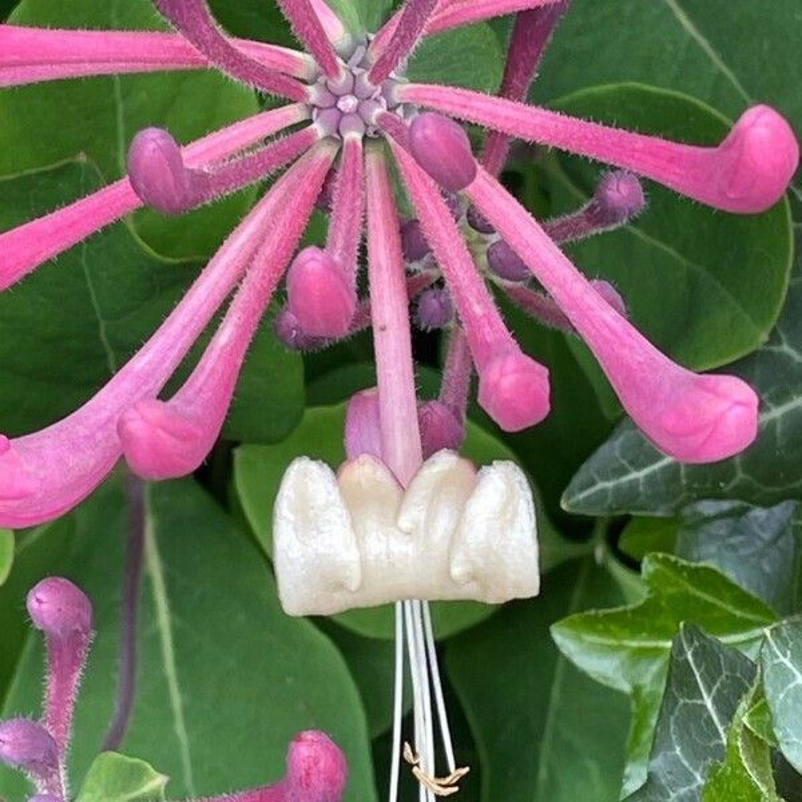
<question>closer to camera: the flower center or the shaded green leaf at pixel [654, 632]?</question>
<answer>The flower center</answer>
<question>Compare the depth of pixel [785, 578] and pixel [515, 571]; which is closer to the camera?</question>
<answer>Pixel [515, 571]</answer>
<question>how far between pixel [785, 578] and the shaded green leaf at pixel [654, 632]
Measure in millimeters.</question>
<answer>18 mm</answer>
<question>Depth to pixel [334, 364], please. Measure in millimeters.</question>
<answer>270 mm</answer>
<question>What is the depth value of pixel [735, 477]? Measure in millimeters.</question>
<answer>253 mm</answer>
<question>Next, the distance between pixel [515, 571] and the flower center at pixel [352, 99]. Measure in millimeters.</question>
<answer>47 mm</answer>
